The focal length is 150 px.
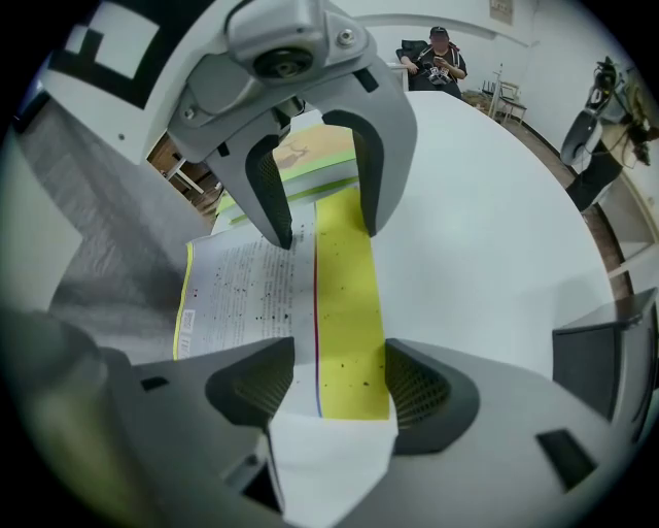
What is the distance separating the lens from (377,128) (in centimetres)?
6.0

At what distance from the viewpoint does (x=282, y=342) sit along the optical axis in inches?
3.48

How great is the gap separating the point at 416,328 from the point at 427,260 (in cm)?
6.0

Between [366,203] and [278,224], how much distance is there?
64 mm

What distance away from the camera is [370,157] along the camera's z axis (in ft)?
0.25

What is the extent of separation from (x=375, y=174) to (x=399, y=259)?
81 mm

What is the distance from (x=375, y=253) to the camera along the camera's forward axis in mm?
145

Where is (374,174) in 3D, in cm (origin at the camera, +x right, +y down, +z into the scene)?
(2.1, -5.0, 8.0)

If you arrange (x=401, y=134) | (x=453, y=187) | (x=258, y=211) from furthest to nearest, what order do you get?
(x=453, y=187), (x=258, y=211), (x=401, y=134)

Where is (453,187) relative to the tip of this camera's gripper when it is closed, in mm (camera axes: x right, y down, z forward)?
(148, -144, 44)

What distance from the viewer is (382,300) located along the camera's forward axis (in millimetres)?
127

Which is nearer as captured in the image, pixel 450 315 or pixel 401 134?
pixel 401 134

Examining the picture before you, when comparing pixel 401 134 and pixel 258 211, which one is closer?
pixel 401 134

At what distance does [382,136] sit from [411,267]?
0.10 metres

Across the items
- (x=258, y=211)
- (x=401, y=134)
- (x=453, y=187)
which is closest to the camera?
(x=401, y=134)

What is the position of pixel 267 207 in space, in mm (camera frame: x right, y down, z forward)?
(-46, -36, 94)

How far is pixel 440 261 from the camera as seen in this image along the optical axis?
0.411 ft

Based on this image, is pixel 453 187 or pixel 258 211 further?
pixel 453 187

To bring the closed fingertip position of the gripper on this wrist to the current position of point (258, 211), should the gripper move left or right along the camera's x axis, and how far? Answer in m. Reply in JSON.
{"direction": "left", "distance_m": 0.044}

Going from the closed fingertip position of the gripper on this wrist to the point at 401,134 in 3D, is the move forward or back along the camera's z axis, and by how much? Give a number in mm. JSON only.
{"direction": "back", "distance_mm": 45}

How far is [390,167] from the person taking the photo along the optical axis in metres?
0.07

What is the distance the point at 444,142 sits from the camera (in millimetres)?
185

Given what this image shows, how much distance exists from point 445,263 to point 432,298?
1.37 inches

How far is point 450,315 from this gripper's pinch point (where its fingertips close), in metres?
0.10

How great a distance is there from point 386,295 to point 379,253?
0.04m

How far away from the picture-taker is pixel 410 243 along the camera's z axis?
0.457ft

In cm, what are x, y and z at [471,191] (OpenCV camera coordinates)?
(16.2, -8.6, 14.2)
